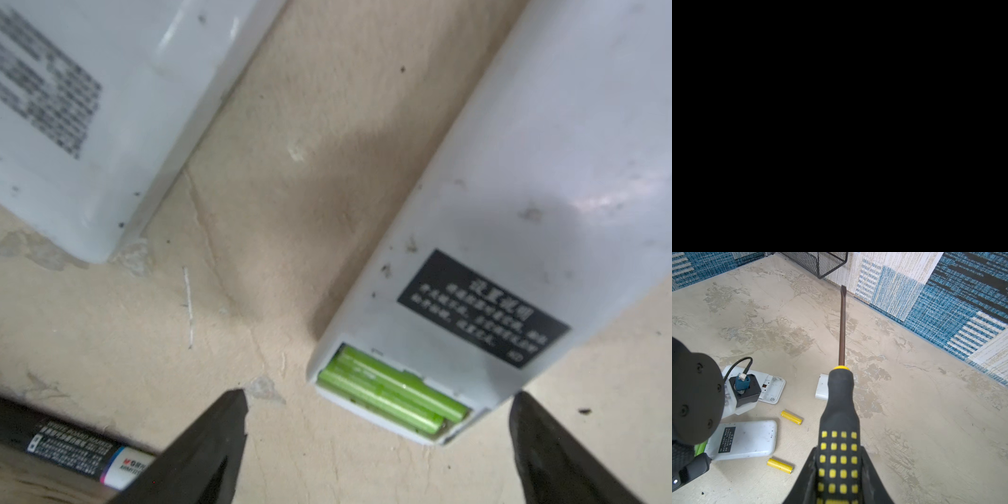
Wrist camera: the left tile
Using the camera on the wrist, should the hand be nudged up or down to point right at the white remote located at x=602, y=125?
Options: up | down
up
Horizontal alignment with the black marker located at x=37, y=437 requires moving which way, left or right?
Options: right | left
left
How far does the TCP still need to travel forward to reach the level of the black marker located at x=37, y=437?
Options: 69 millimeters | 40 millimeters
40 millimeters
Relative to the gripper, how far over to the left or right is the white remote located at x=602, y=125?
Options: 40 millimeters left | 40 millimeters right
40 millimeters right
